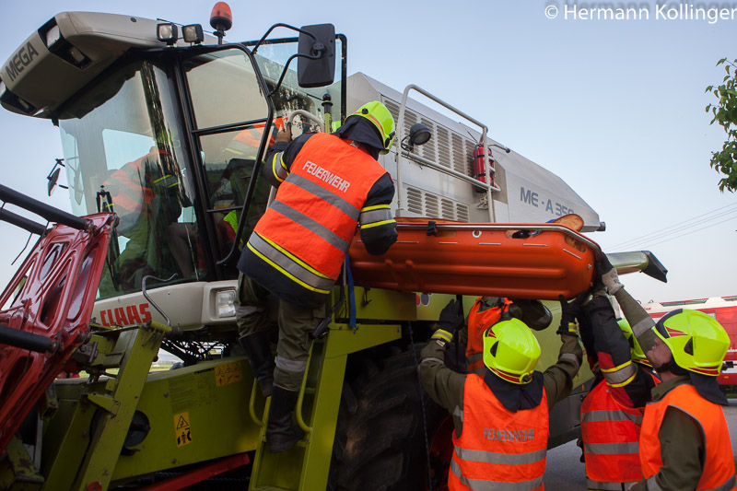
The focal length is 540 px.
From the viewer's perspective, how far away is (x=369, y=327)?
3.09 metres

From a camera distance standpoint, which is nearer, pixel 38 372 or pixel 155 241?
pixel 38 372

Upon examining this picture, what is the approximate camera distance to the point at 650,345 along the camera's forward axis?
272 cm

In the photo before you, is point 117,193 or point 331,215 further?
point 117,193

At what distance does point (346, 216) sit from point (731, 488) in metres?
2.05

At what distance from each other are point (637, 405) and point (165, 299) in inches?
107

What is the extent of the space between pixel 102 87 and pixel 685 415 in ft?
12.0

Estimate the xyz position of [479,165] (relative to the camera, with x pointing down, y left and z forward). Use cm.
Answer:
(-75, -103, 506)

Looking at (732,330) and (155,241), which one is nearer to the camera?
(155,241)

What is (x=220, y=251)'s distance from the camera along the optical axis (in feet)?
10.7

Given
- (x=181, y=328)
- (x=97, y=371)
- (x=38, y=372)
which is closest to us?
(x=38, y=372)

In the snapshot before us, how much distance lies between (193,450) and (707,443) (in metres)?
2.35

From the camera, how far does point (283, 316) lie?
2664mm

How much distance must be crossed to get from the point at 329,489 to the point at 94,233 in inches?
67.7

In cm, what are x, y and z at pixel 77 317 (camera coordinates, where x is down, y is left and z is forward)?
(30, 122, 229)

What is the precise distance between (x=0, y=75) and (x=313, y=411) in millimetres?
2977

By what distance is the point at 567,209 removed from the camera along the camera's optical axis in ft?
22.6

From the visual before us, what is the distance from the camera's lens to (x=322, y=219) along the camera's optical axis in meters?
2.58

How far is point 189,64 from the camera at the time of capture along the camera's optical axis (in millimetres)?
3264

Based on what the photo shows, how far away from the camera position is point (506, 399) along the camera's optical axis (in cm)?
257

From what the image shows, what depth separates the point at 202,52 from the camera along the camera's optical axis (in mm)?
3158

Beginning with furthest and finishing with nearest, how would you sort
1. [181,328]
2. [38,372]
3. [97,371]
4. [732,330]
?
[732,330] > [181,328] > [97,371] > [38,372]

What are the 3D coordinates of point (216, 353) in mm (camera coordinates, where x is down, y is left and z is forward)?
(890, 1259, 4488)
